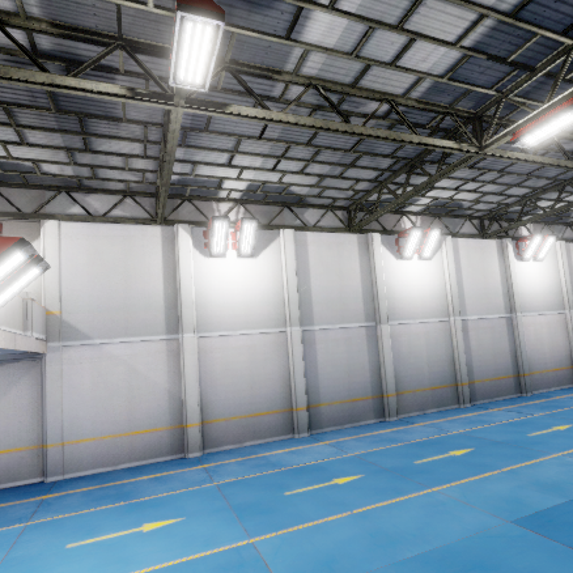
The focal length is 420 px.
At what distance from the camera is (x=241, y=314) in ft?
51.8

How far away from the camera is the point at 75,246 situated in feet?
47.5

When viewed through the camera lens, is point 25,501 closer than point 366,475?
No

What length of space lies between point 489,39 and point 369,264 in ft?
34.3

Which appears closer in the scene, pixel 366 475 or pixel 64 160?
pixel 366 475

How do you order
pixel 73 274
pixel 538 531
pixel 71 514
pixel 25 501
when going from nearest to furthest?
pixel 538 531, pixel 71 514, pixel 25 501, pixel 73 274

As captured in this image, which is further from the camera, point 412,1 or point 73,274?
point 73,274

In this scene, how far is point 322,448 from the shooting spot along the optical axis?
1346 centimetres

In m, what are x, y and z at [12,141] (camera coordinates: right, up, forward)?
(-6.92, 3.67, 11.81)

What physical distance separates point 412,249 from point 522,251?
295 inches

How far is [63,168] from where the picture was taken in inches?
528

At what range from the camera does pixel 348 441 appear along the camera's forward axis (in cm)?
1396

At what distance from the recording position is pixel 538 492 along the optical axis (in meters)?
7.73

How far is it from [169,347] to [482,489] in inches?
418

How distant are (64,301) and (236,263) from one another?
18.4 feet

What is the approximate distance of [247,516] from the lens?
8.48m

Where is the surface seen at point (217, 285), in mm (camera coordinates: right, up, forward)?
(-2413, -8, 15695)

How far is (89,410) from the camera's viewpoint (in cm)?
1379

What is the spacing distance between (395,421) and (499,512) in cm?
946

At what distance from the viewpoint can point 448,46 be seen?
8367 mm

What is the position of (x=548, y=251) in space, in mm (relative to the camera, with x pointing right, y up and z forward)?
(14525, 1911, 21664)

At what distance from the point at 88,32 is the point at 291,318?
10.6 metres

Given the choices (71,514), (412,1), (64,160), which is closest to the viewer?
(412,1)
